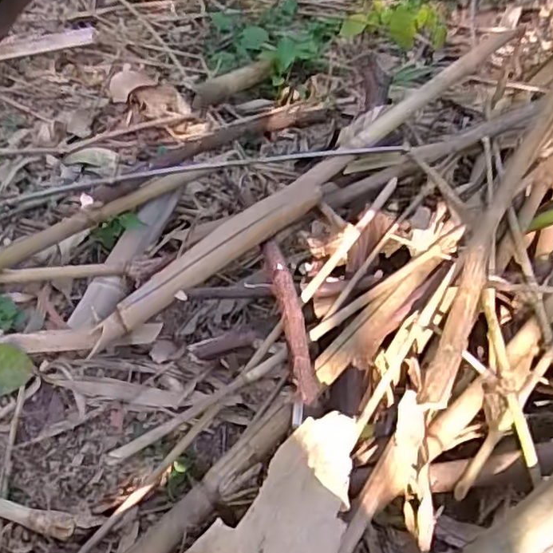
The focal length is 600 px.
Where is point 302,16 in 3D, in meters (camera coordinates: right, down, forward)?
(0.048, -0.568, 1.375)

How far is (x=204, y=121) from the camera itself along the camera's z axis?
1.06 metres

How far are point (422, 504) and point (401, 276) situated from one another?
0.24 metres

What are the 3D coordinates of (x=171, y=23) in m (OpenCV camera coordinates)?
(-0.233, -0.549, 1.326)

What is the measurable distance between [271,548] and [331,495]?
0.07 meters

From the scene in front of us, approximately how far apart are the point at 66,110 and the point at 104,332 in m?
0.60

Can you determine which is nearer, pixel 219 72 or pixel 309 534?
pixel 309 534

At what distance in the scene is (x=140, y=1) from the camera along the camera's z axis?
137.9 centimetres

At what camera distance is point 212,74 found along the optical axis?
1.17 meters

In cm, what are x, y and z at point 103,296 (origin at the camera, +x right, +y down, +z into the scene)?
(-22.6, 2.6, 75.6)

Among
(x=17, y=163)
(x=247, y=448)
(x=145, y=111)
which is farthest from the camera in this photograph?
(x=145, y=111)

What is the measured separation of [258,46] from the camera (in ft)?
4.03

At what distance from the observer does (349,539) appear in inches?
21.22

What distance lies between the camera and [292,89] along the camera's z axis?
1178 millimetres

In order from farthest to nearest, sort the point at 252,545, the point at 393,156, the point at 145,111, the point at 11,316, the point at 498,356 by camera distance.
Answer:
the point at 145,111 > the point at 393,156 > the point at 11,316 > the point at 498,356 > the point at 252,545

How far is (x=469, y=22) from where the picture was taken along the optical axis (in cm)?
150.8

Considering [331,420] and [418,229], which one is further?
[418,229]

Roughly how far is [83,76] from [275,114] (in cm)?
42.3

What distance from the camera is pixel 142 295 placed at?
27.27 inches

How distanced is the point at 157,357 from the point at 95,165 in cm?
41.7

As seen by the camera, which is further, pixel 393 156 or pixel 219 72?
pixel 219 72

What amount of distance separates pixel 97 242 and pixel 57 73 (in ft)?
1.83

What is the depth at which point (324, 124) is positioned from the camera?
1.14 m
